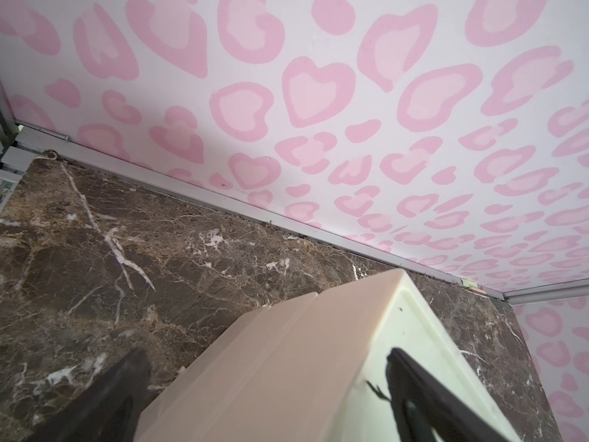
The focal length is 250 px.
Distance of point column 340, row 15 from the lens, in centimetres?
around 20 cm
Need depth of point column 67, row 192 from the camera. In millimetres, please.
around 240 mm
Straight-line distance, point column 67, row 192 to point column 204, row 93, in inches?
around 7 in
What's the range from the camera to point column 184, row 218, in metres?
around 0.31 m
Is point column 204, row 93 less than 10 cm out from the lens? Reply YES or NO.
NO
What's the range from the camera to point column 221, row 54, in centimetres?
around 21 cm
